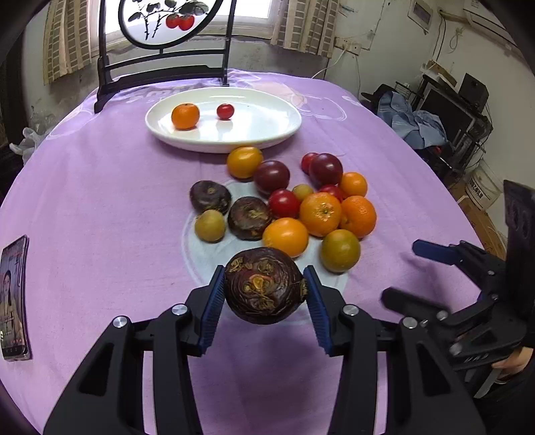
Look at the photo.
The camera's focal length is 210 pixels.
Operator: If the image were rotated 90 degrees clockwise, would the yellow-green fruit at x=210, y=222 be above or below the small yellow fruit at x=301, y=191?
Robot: Above.
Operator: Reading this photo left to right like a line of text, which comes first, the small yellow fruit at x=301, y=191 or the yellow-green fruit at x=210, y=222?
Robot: The yellow-green fruit.
